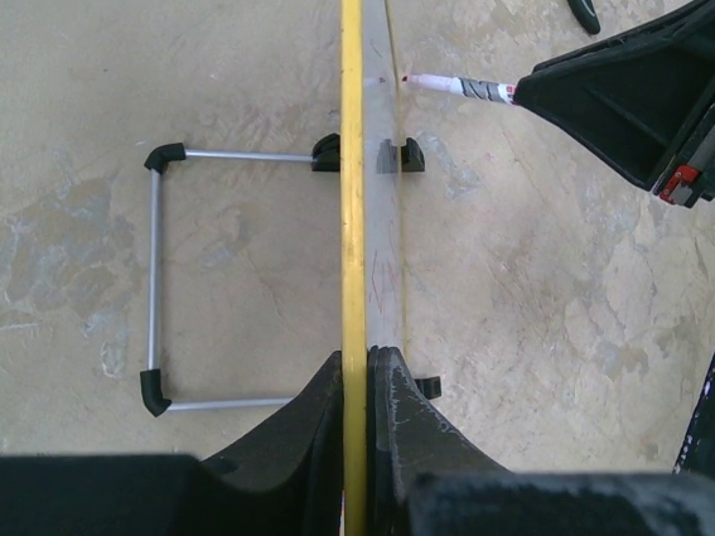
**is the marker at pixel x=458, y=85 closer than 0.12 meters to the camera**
No.

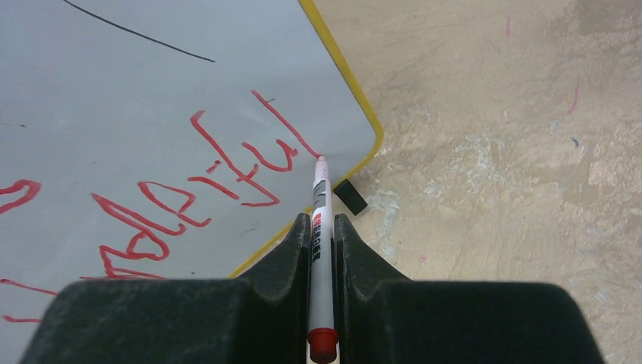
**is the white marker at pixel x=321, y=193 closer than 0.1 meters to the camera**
No.

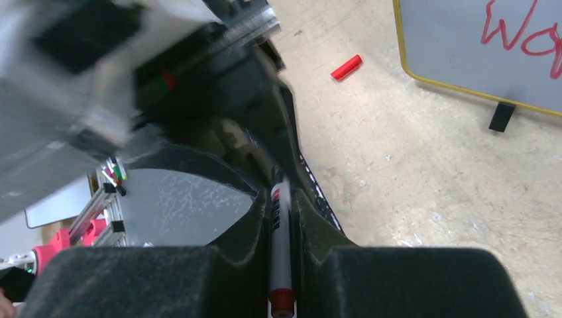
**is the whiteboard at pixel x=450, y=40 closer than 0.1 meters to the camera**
No.

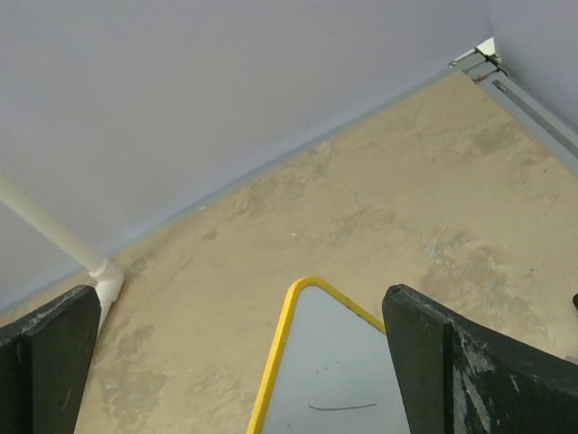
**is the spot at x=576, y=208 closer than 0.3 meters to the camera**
No.

